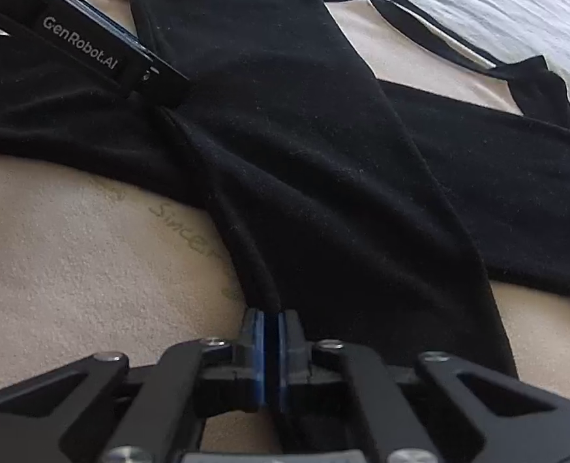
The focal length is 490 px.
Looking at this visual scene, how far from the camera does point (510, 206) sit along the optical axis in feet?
0.757

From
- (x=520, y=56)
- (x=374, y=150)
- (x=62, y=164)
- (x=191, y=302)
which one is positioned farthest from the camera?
(x=520, y=56)

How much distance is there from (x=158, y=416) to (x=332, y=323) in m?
0.108

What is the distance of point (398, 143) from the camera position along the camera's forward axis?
0.757 feet

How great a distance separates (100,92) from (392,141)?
5.75 inches

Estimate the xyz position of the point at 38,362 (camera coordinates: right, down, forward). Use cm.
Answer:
(-8.1, 4.5, 14.3)

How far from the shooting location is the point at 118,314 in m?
0.162

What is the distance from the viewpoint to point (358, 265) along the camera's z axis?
0.606 ft

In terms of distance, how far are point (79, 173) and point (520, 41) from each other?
1.321 ft

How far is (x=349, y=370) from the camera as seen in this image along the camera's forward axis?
8.8 centimetres

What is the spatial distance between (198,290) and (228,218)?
0.031 metres

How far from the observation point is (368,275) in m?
0.183

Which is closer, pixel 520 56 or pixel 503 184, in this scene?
pixel 503 184

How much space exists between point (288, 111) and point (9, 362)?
0.551 feet

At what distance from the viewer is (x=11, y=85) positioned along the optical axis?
0.713 ft

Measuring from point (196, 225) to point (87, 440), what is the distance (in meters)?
0.131

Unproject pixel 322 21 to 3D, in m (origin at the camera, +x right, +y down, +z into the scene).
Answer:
(0.026, -0.142, 0.307)

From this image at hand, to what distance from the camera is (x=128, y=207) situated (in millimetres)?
190

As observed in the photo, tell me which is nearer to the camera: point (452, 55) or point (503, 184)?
point (503, 184)

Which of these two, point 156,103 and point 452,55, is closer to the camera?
point 156,103

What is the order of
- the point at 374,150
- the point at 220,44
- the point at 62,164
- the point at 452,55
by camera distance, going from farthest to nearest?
the point at 452,55 → the point at 220,44 → the point at 374,150 → the point at 62,164

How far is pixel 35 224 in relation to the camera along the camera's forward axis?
6.83 inches

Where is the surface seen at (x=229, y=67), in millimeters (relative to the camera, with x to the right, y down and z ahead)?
(-29, -87, 246)
